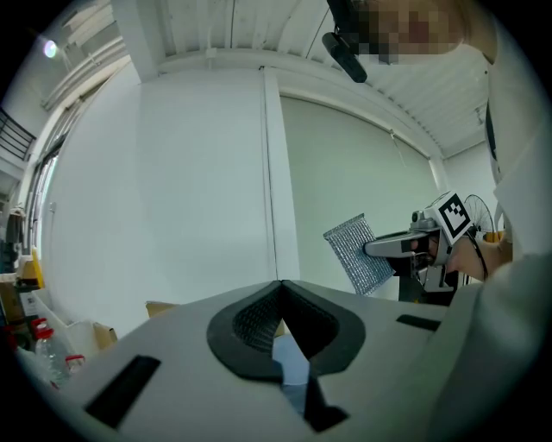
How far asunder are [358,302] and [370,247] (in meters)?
0.168

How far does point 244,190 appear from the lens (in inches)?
21.86

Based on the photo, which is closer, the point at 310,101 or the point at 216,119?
the point at 216,119

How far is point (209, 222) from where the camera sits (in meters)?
0.498

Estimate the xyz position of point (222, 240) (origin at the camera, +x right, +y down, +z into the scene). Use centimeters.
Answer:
(-22.6, 8.7, 49.7)

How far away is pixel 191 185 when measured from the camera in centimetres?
50.5

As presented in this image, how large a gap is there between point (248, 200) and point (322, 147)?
0.825m

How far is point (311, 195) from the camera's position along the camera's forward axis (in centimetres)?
87.0

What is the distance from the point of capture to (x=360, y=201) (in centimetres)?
97.0

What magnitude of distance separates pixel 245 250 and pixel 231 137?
0.564 m

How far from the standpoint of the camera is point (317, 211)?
86.0 cm

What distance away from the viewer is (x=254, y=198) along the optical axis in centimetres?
55.8

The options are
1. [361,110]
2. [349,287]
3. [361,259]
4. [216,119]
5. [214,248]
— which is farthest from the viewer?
[361,110]

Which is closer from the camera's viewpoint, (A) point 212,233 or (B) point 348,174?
(A) point 212,233

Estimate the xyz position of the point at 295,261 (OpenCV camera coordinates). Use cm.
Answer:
(7.2, 17.9, 53.2)

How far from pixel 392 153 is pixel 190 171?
211.9cm

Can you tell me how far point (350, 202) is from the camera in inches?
37.08

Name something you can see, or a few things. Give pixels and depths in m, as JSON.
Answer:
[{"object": "scrubber", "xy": [357, 253], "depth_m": 0.199}]
